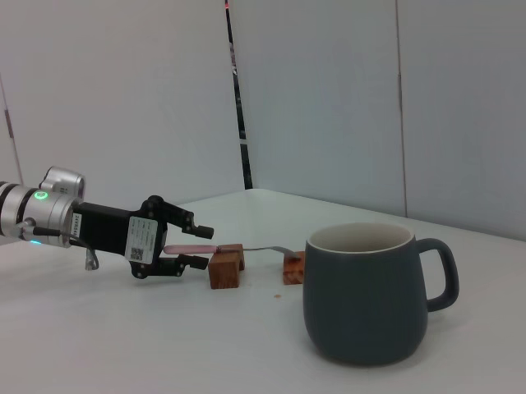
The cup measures thirteen centimetres across.
